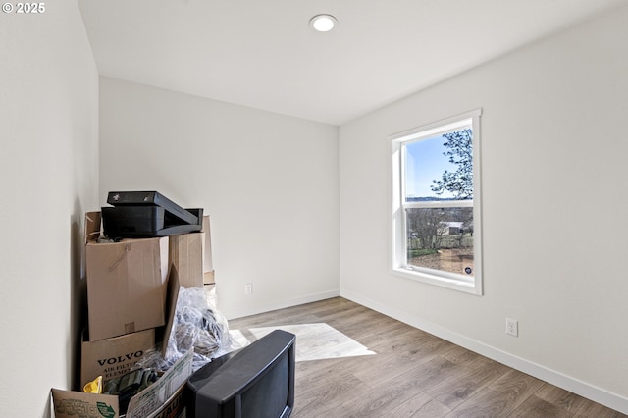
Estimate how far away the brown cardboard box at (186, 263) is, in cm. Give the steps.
Opposite edges: (186, 234), (186, 287)
Actual span ≈ 32.6 cm
Span in pixels = 287 − 234 = 53 px
Focal length ≈ 290 px
Distance from the camera = focal length × actual span ÷ span in pixels = 290 × 32.6 ÷ 53 = 178.4 cm
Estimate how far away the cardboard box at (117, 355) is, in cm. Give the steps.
Opposite edges: (80, 360), (154, 346)
Actual span ≈ 33.3 cm
Span in pixels = √((154 − 80)² + (360 − 346)²) = 75 px
Distance from the camera = focal length × actual span ÷ span in pixels = 290 × 33.3 ÷ 75 = 128.8 cm
